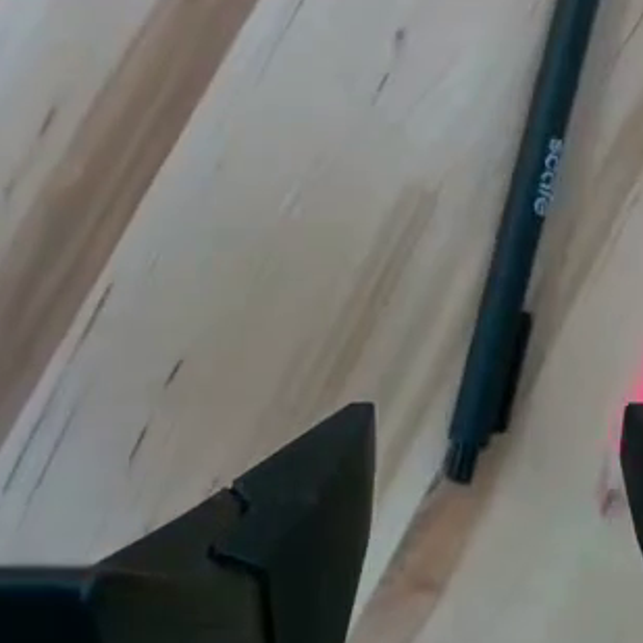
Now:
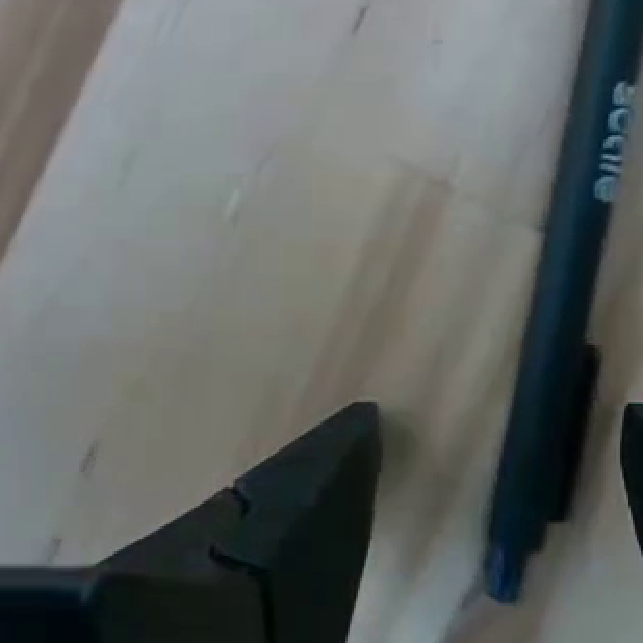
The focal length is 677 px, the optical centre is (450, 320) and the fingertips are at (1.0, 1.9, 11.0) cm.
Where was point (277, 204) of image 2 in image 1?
[319, 203]
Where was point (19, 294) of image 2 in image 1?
[134, 258]
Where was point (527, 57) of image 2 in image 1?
[492, 115]
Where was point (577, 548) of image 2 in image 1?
[513, 448]
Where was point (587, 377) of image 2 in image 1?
[523, 333]
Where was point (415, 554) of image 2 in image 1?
[399, 452]
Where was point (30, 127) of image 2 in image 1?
[154, 136]
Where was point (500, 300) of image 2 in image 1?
[464, 283]
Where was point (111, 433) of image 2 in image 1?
[191, 357]
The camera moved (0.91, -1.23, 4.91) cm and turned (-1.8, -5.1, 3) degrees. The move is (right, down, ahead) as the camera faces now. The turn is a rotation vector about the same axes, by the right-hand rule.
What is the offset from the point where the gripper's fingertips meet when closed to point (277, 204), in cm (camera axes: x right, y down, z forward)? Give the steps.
Match in image 1: (319, 203)
Lens distortion: small
Corrected for the turn = (319, 203) rotated by (1.8, 5.1, -3) degrees = (374, 188)
Disparity in x = 374 - 277 = 97 px
Pixels from centre = 374 - 450 = -76 px
Depth = (focal length × move right - pixels from centre × move ahead) / disparity = (677 × 0.91 - (-76) × 4.91) / 97 = (616.07 - (-373.16)) / 97 = 989.23 / 97 = 10.2 cm
Right of the camera = (x - centre x) × depth / focal length = (277 - 450) × 10.2 / 677 = -2.6 cm
Down from the camera = (y - centre y) × depth / focal length = (204 - 320) × 10.2 / 677 = -1.7 cm
From the fingertips = (right, down, depth) - fingertips = (-2.6, -1.7, 10.2) - (1.0, 1.9, 11.0) = (-3.6, -3.6, -0.8) cm
Would the fingertips close on that exact spot? no
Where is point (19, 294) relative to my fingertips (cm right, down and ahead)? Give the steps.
Match in image 1: (134, 258)
Lens distortion: small
Corrected for the turn = (134, 258) rotated by (1.8, 5.1, -3) degrees = (201, 254)
Disparity in x = 201 - 19 = 182 px
Pixels from centre = 201 - 450 = -249 px
Depth = (focal length × move right - pixels from centre × move ahead) / disparity = (677 × 0.91 - (-249) × 4.91) / 182 = (616.07 - (-1222.59)) / 182 = 1838.66 / 182 = 10.1 cm
Right of the camera = (x - centre x) × depth / focal length = (19 - 450) × 10.1 / 677 = -6.4 cm
Down from the camera = (y - centre y) × depth / focal length = (294 - 320) × 10.1 / 677 = -0.4 cm
From the fingertips = (right, down, depth) - fingertips = (-6.4, -0.4, 10.1) - (1.0, 1.9, 11.0) = (-7.4, -2.3, -0.9) cm
Would the fingertips close on that exact spot? no
